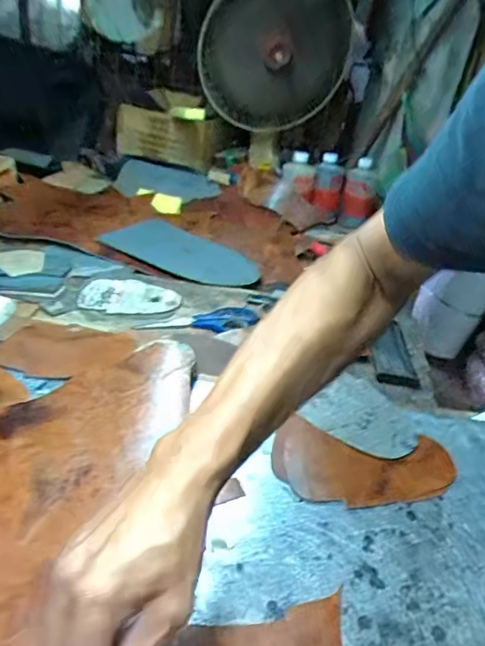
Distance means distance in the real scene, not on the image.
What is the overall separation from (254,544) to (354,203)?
2.971ft

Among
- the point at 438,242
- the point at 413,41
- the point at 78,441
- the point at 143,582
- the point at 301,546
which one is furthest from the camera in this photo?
the point at 413,41

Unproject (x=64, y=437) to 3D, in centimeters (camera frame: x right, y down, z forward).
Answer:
(-17.6, 11.3, 48.4)

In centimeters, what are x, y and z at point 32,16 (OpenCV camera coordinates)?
(-50.5, -73.7, 117.6)

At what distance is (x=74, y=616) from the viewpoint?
24.6cm

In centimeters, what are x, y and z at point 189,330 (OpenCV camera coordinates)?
(-7.4, 1.1, 69.5)

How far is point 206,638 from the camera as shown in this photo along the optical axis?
1.112 feet

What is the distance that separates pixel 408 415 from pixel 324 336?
0.753 ft

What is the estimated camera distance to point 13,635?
0.334 metres

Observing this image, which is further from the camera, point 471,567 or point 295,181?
point 295,181

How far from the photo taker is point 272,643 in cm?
34.2

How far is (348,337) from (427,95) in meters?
0.936

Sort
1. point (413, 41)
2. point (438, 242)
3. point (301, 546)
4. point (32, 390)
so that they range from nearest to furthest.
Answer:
1. point (438, 242)
2. point (301, 546)
3. point (32, 390)
4. point (413, 41)

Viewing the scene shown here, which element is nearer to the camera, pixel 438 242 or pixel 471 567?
pixel 438 242

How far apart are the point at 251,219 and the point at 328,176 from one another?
0.713 ft

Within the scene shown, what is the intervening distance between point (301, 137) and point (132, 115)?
0.532 meters

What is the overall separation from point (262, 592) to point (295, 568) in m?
0.033

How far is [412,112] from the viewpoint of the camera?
3.519 feet

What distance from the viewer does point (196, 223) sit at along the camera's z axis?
3.352 ft

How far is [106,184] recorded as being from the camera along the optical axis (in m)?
1.201

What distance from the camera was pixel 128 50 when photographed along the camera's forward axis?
4.458 ft

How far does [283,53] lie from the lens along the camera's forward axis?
3.636 feet

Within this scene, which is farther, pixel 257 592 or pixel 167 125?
pixel 167 125
